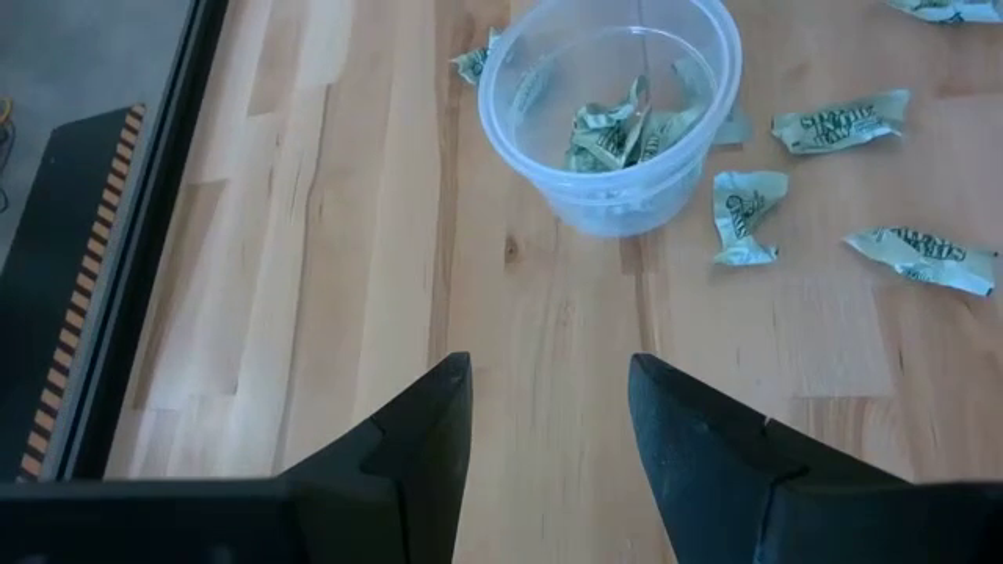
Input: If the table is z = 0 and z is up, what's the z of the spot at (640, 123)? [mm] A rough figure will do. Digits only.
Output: 40
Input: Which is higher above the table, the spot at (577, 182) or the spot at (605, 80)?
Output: spot at (577, 182)
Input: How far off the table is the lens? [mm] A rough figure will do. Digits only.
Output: 253
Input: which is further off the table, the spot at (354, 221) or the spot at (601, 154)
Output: spot at (601, 154)
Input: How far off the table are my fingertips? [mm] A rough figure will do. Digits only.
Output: 146
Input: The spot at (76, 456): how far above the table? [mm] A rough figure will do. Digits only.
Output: 19
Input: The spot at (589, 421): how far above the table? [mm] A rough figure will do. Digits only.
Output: 0
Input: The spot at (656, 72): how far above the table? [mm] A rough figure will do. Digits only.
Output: 31
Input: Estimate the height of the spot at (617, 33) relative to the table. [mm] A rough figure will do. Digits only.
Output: 59
